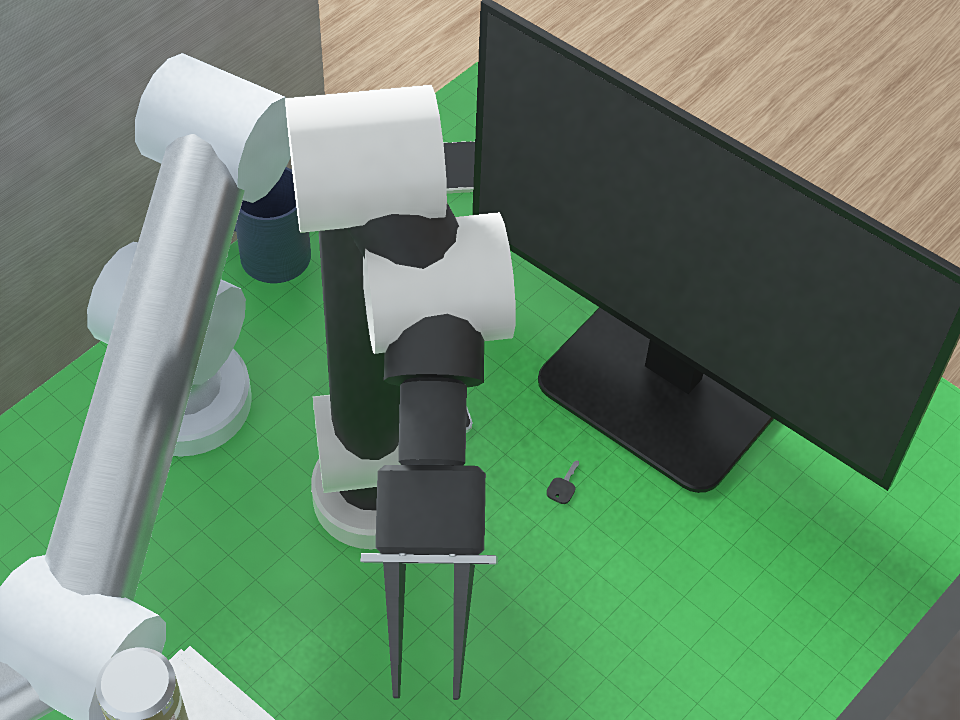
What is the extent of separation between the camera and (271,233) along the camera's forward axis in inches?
65.49

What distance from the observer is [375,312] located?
1085 mm

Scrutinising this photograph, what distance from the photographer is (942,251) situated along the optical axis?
111.78 inches

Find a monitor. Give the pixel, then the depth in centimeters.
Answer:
(702,272), 148.5 centimeters

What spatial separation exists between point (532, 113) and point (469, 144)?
0.354 meters

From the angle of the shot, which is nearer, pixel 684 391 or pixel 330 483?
pixel 330 483

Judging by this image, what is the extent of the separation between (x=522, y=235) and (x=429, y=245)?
56.6cm

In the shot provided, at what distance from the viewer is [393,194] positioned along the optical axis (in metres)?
1.051

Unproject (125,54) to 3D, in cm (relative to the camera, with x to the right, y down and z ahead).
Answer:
(-41.8, -36.0, 190.2)

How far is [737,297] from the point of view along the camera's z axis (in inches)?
58.09

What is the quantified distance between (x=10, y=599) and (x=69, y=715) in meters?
0.099

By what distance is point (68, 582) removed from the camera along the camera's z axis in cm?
124.9

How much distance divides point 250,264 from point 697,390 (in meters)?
0.490

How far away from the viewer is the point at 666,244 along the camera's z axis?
149.3 centimetres

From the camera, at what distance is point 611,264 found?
5.157 ft

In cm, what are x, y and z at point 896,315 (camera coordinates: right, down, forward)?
(34.9, -3.7, 135.0)

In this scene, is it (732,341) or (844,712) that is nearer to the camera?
(844,712)
